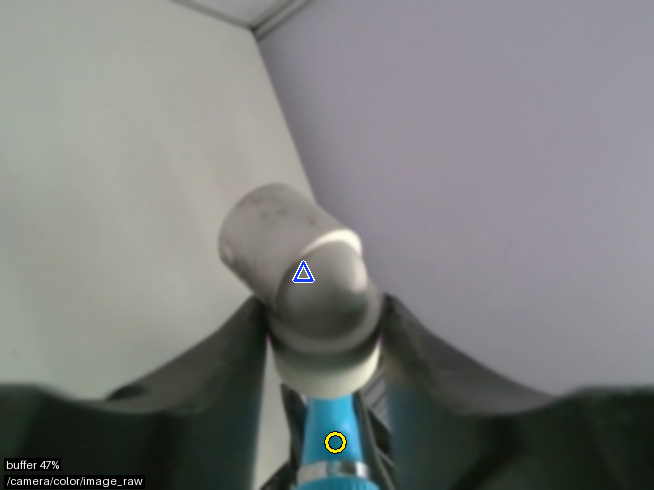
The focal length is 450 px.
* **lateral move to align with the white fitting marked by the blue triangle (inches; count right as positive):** -0.2
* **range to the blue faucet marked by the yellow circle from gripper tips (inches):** 3.2
